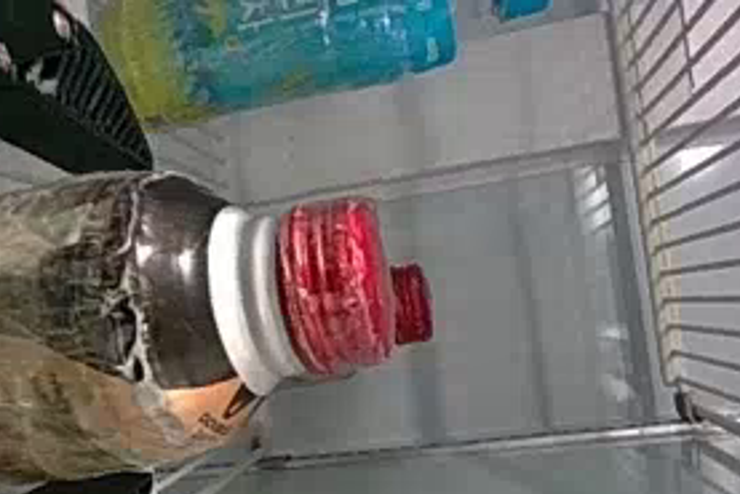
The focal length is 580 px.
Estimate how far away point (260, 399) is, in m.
0.133
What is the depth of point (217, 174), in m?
0.414
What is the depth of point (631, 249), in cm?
39.8
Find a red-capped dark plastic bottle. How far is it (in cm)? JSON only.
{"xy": [102, 308], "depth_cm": 10.9}
